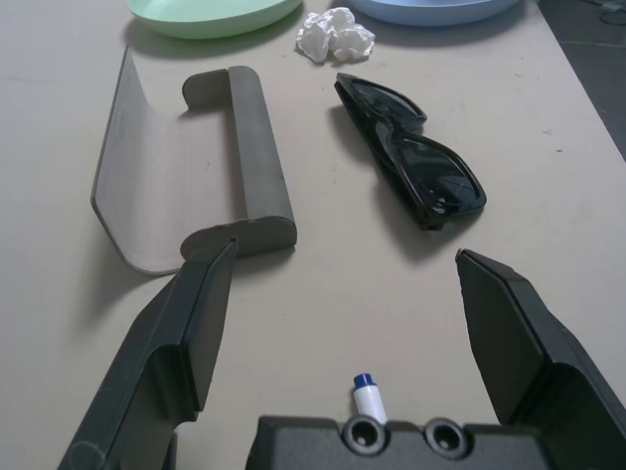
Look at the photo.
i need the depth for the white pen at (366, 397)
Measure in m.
0.153
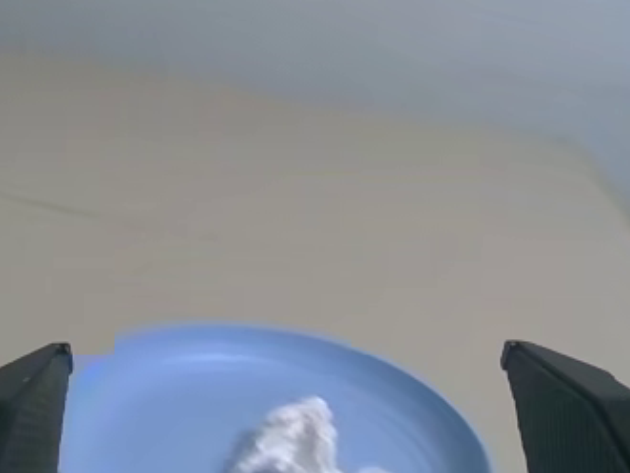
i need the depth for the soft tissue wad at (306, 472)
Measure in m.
0.319
